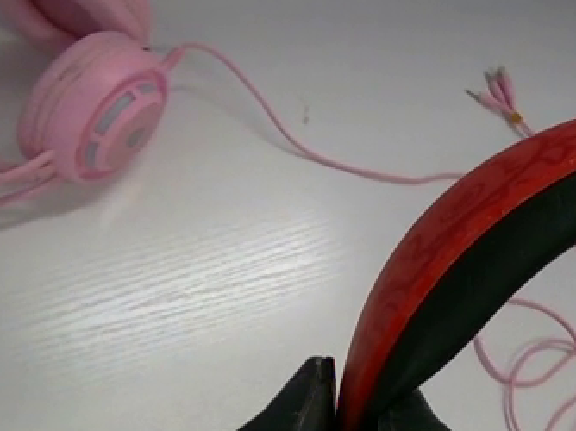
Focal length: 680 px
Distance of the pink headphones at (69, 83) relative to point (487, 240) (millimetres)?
Straight line: 366 mm.
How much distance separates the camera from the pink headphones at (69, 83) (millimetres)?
Estimated at 429 mm.
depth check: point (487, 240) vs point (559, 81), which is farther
point (559, 81)
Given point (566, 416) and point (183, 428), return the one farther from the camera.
Point (566, 416).
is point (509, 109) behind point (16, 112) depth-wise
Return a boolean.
True
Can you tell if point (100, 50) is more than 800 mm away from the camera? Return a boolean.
False
